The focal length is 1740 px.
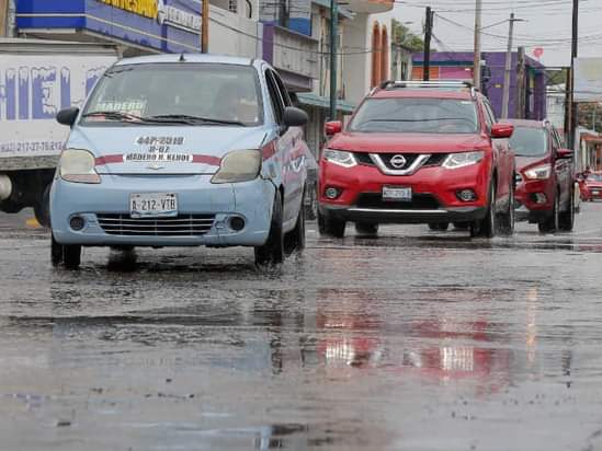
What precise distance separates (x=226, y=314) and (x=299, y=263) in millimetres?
4435

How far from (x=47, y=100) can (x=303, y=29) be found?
133 feet

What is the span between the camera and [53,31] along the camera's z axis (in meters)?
38.7

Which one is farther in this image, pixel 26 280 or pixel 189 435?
pixel 26 280

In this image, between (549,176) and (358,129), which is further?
(549,176)

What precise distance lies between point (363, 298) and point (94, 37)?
29.5 meters

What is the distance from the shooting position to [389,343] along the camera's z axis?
8366 mm

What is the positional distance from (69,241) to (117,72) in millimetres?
1865

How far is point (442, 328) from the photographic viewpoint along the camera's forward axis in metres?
9.11

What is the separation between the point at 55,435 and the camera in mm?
5614

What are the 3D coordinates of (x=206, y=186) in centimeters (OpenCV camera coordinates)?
(-69, -29, 1272)

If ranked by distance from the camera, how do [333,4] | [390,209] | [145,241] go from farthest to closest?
[333,4] > [390,209] > [145,241]

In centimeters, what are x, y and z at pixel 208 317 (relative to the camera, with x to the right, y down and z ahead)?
(-50, 51, 948)

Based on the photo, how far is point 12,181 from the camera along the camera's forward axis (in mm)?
24164

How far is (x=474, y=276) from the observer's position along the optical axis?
1282 centimetres

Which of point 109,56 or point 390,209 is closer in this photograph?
point 390,209

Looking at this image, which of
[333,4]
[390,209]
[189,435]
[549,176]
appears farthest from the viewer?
[333,4]

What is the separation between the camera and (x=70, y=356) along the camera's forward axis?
7.64 meters

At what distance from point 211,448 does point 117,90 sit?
868cm

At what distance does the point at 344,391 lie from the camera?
6663 millimetres

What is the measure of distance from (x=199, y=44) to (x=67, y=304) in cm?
4012

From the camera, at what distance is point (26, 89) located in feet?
77.8

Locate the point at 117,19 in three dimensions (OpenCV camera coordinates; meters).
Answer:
(-4.36, -4.92, 41.25)
